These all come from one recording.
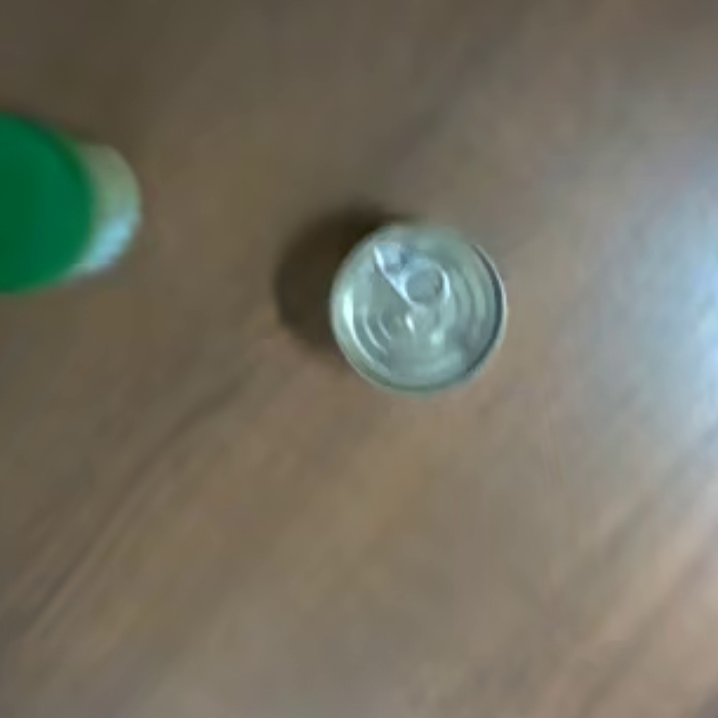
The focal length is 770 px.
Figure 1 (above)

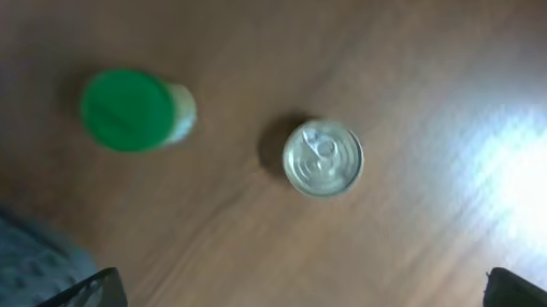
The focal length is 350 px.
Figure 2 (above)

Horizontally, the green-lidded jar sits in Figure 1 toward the left.
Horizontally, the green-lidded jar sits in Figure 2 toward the left.
